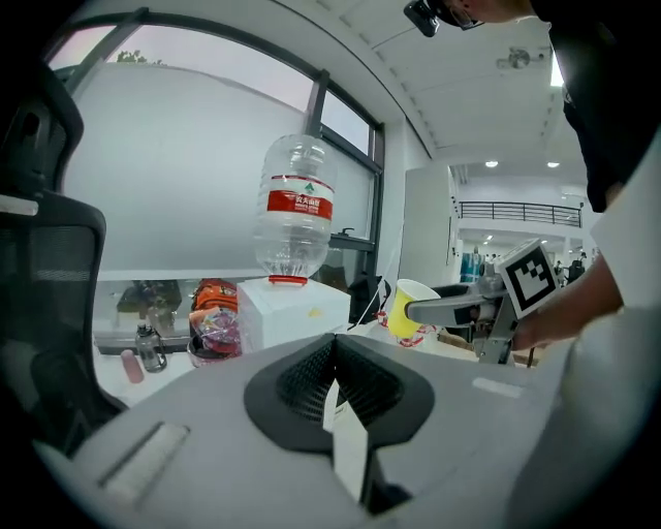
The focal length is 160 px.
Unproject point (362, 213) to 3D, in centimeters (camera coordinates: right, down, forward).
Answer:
(27.1, -46.3, 142.2)

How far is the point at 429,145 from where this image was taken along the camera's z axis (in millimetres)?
1743

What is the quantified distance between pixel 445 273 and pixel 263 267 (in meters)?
1.282

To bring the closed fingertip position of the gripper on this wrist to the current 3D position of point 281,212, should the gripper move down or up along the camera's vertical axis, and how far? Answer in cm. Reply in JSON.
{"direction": "up", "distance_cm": 17.8}

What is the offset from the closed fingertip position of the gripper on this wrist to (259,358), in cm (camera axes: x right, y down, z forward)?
(-4.8, -0.1, -3.8)

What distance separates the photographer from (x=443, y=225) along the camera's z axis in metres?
1.080

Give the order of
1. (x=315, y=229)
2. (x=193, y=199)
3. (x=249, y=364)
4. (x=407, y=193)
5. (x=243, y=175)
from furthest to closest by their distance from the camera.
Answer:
1. (x=407, y=193)
2. (x=243, y=175)
3. (x=193, y=199)
4. (x=315, y=229)
5. (x=249, y=364)

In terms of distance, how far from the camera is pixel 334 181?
451 mm

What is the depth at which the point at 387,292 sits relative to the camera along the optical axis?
3.937ft

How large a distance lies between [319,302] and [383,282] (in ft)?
2.854

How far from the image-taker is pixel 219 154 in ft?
1.970

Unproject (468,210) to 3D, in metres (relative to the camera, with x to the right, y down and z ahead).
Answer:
(5.171, -1.992, 4.692)

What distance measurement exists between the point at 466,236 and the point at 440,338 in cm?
537.8

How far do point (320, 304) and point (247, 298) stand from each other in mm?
196

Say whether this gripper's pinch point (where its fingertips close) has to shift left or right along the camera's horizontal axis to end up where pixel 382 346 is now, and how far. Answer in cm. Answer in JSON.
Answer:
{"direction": "right", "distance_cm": 2.3}

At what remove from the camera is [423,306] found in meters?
0.164

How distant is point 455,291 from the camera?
20.5cm

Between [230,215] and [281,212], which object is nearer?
[281,212]

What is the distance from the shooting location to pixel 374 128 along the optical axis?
1.435 m

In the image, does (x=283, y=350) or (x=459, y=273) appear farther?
(x=459, y=273)

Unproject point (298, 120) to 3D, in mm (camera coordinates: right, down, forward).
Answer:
(-238, -984, 843)

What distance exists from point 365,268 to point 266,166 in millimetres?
1358

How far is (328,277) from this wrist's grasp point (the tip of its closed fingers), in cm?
130.9

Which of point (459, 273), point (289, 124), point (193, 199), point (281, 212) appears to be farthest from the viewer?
point (459, 273)

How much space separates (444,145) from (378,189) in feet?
5.702

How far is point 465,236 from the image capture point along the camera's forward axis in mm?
4796

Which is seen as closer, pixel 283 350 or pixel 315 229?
pixel 283 350
